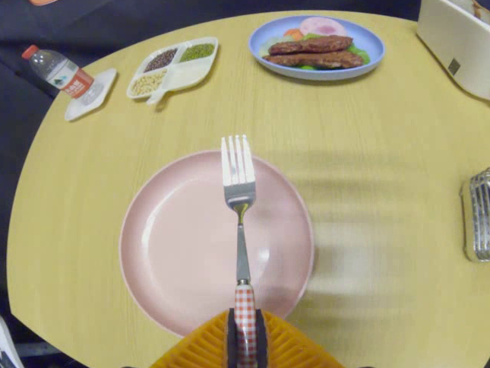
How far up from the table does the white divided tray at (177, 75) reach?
Its top is 2 cm up.

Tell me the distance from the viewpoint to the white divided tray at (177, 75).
The camera is 31 cm from the white divided tray at (177, 75).

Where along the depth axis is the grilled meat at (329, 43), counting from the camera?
Roughly 24 cm from the viewpoint.

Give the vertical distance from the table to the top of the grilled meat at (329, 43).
Its top is 4 cm up.

